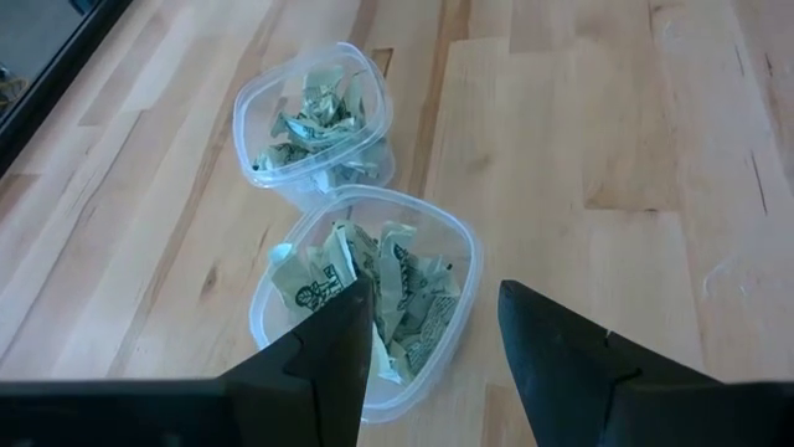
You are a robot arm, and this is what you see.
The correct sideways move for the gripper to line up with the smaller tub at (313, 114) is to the left.
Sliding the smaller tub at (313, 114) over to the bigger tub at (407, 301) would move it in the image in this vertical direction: down.
